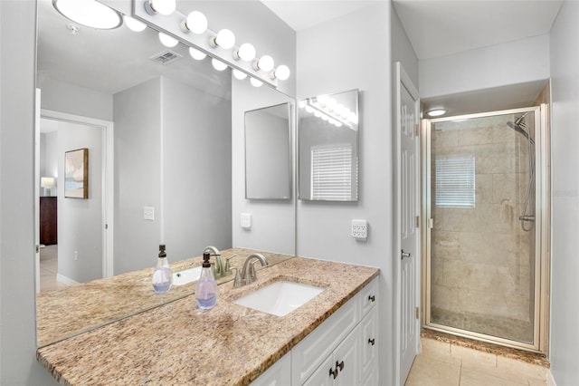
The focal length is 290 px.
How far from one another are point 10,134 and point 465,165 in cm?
313

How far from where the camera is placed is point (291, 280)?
1.63 metres

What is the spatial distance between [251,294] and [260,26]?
1.54 metres

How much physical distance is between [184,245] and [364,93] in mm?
1371

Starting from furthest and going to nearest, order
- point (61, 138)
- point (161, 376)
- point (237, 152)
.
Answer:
point (237, 152) → point (61, 138) → point (161, 376)

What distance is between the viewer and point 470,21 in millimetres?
1975

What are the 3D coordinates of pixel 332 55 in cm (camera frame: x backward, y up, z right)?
(-194, 91, 29)

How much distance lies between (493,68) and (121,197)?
8.98 ft

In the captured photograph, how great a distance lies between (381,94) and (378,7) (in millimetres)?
527

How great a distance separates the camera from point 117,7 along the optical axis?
1.04 m

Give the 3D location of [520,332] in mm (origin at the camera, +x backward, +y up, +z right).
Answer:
(-2564, -1229, 2032)

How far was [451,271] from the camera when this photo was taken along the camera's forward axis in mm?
2859

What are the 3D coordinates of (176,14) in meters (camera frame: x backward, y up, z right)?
(-1.24, 0.76, -0.48)

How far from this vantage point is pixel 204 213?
4.84 feet

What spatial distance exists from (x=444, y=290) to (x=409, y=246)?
1.07m

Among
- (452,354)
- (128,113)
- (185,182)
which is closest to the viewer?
(128,113)

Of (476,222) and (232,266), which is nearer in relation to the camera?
(232,266)

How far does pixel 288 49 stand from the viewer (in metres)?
2.01

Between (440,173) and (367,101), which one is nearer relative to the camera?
(367,101)

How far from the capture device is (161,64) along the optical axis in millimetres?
1249

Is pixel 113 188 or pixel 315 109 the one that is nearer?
pixel 113 188

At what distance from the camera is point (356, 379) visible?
1.46 m

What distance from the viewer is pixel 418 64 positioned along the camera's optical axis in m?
2.58
